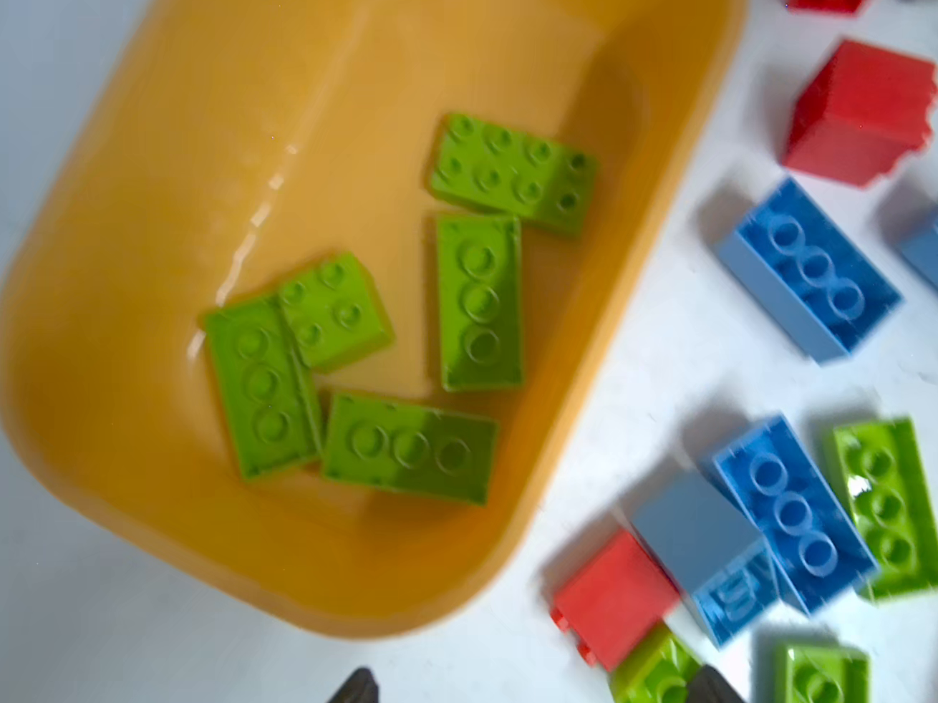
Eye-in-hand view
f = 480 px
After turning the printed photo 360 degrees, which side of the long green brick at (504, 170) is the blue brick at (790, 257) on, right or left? right
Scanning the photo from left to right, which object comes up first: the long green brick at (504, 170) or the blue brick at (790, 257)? the long green brick
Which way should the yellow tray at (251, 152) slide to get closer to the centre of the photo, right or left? right
